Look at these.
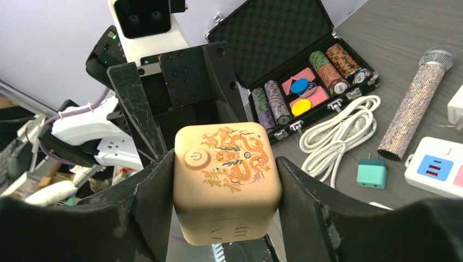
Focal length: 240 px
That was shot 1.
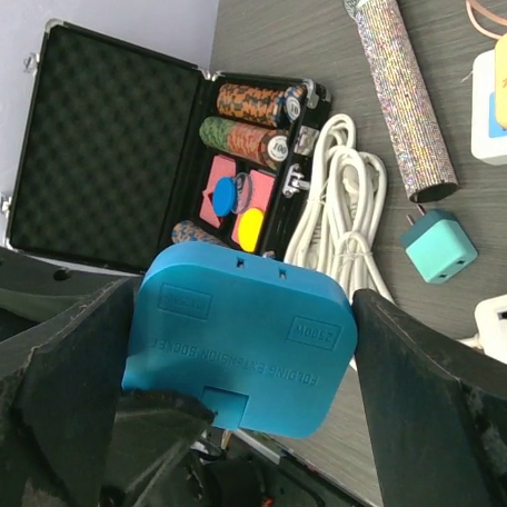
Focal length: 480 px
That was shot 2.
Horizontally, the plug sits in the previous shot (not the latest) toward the right.
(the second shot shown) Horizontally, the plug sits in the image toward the right.
